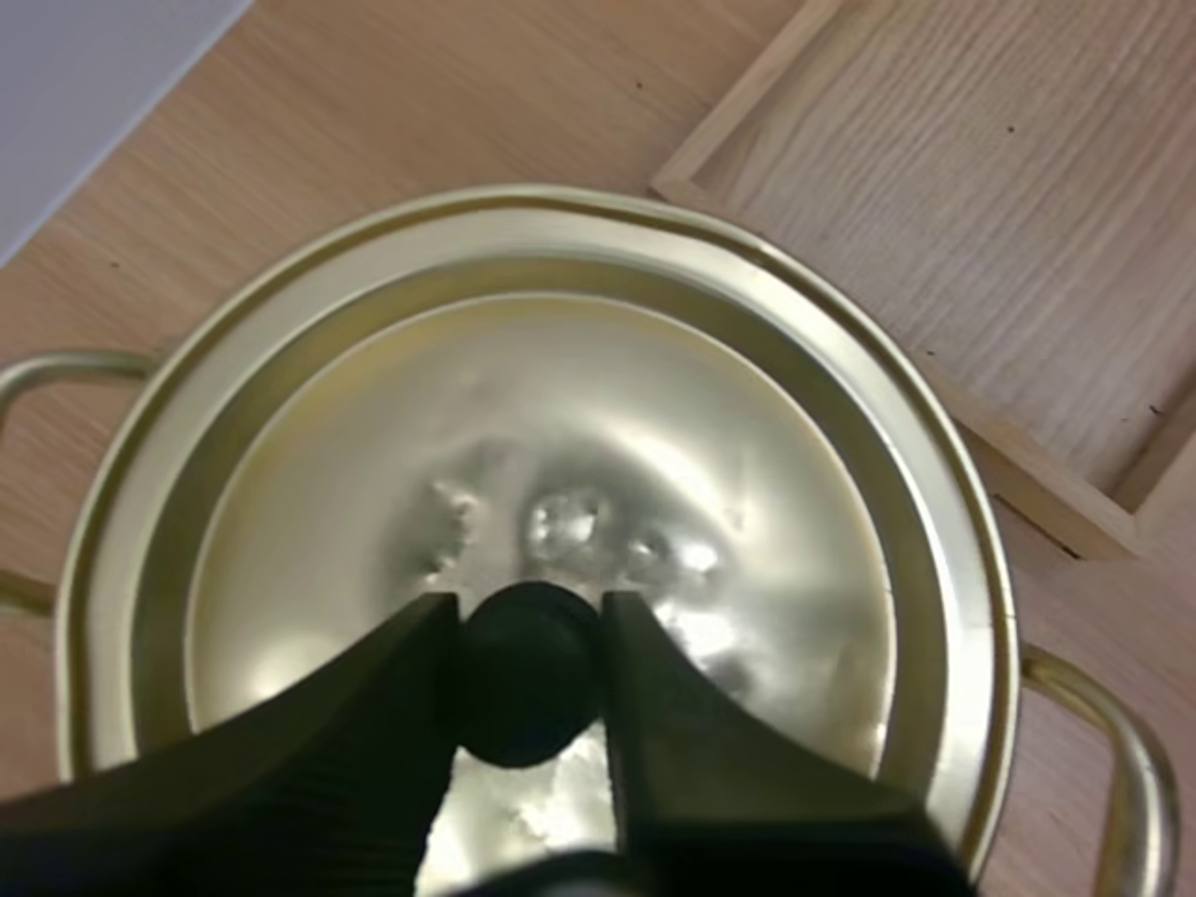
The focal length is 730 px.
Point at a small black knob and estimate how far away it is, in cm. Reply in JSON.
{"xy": [529, 688], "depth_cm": 11.3}
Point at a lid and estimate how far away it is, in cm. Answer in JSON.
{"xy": [638, 430], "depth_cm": 14.2}
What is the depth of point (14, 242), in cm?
22.2
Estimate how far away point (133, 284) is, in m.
0.222
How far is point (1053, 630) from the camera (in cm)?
20.3
